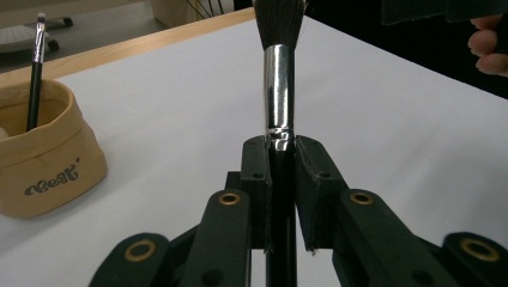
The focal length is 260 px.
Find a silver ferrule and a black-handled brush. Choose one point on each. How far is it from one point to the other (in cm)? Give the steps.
Silver ferrule: at (279, 55), depth ≈ 9.3 cm
Black-handled brush: at (279, 13), depth ≈ 9.4 cm
Difference across the image ≈ 1.6 cm
Depth difference = 9.4 - 9.3 = 0.1 cm
Straight-line distance = √(difference across the image² + depth difference²) = √(1.6² + 0.1²) = 1.6 cm
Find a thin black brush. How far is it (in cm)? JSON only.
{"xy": [37, 59], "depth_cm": 19.4}
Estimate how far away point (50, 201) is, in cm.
19.6
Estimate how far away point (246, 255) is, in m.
0.051
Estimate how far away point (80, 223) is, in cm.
20.3
